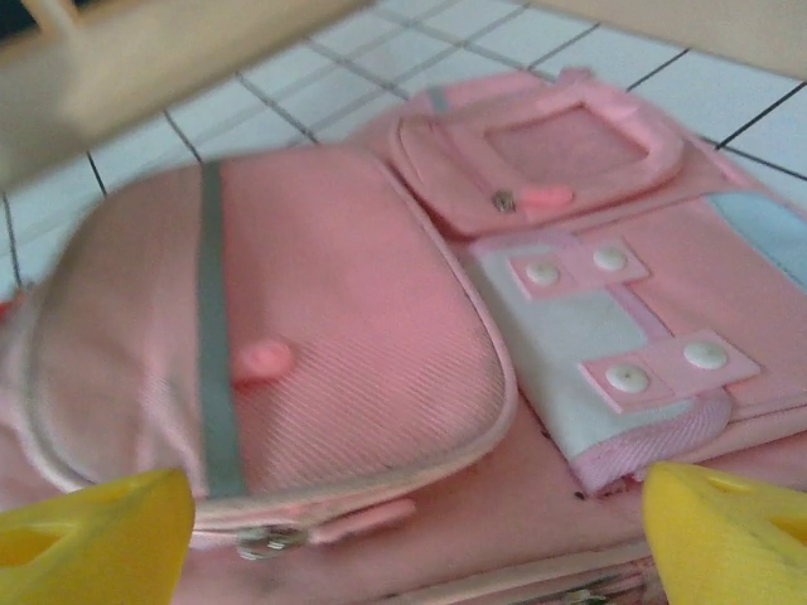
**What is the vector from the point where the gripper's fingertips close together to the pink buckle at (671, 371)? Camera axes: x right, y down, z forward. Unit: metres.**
(0.094, -0.012, 0.084)

